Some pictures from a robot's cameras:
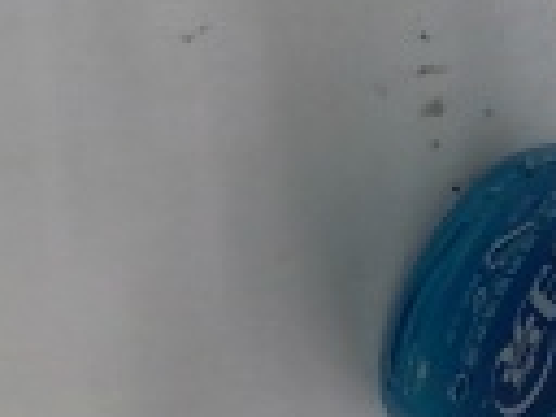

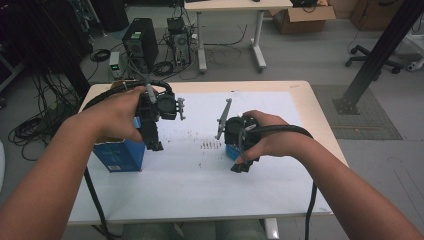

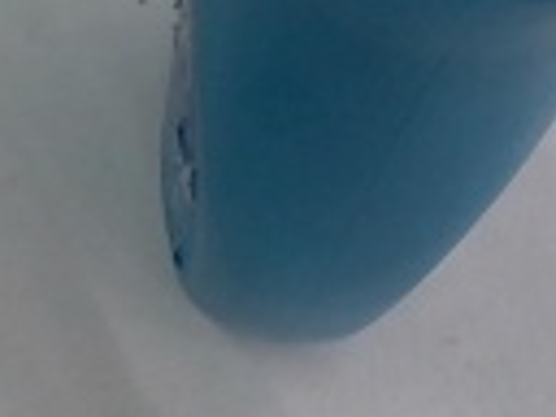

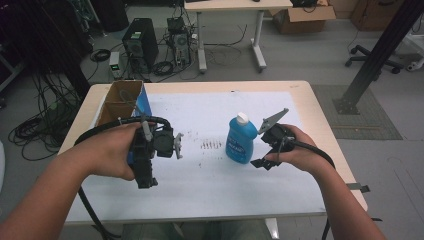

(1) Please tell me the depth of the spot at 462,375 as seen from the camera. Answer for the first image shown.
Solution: 21.3 cm
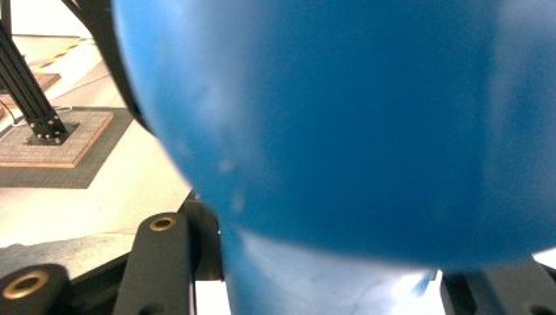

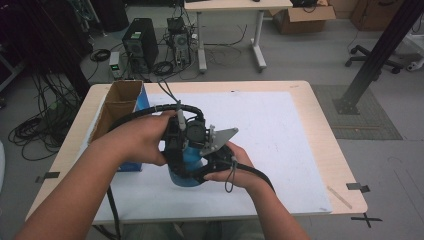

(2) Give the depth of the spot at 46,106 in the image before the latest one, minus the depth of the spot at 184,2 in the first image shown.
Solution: 105.0 cm
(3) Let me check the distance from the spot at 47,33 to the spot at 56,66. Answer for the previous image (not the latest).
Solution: 74.0 cm
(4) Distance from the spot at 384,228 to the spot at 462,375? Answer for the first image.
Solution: 6.1 cm
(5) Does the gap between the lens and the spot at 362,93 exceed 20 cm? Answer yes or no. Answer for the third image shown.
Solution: no
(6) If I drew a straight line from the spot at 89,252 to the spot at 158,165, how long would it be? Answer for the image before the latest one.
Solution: 100.1 cm
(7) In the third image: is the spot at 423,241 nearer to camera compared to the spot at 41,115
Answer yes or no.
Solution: yes
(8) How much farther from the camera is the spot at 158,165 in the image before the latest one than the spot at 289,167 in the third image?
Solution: 117.2 cm
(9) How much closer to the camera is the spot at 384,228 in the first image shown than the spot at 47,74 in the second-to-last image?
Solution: 161.6 cm
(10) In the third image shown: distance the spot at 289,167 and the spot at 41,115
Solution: 10.1 cm
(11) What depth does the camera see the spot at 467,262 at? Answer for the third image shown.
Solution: 20.3 cm
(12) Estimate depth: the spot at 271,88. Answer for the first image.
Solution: 25.7 cm
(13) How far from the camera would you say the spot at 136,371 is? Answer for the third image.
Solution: 18.8 cm
